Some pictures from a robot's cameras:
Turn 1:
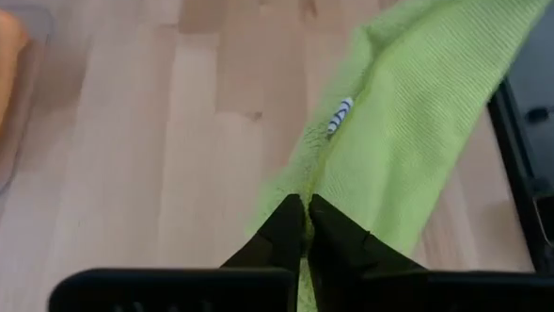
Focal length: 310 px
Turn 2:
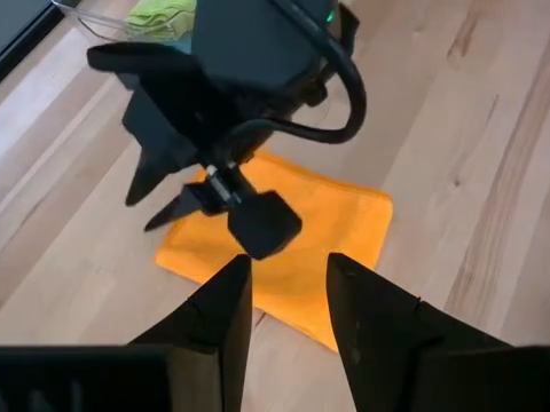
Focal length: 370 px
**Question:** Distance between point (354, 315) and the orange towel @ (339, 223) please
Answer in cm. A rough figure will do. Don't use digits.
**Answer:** thirty centimetres

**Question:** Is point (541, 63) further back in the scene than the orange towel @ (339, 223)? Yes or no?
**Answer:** yes

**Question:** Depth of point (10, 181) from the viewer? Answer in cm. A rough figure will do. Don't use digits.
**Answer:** forty-two centimetres

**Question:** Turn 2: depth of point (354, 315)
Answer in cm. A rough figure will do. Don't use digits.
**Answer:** seven centimetres

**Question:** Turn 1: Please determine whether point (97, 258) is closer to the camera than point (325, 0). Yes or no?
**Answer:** yes

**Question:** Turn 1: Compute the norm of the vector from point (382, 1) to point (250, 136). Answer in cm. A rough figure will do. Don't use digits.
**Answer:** twenty-three centimetres

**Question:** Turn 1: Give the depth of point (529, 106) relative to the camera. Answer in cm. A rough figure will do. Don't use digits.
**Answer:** thirty-two centimetres

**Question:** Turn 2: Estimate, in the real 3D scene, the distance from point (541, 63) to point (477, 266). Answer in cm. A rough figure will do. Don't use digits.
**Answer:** twenty-seven centimetres

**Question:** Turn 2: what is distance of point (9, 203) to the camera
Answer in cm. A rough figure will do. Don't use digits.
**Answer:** forty-one centimetres

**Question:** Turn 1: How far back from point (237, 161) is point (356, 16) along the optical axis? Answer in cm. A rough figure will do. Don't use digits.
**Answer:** six centimetres

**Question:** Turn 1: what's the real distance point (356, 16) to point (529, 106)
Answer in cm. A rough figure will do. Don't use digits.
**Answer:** twenty-one centimetres

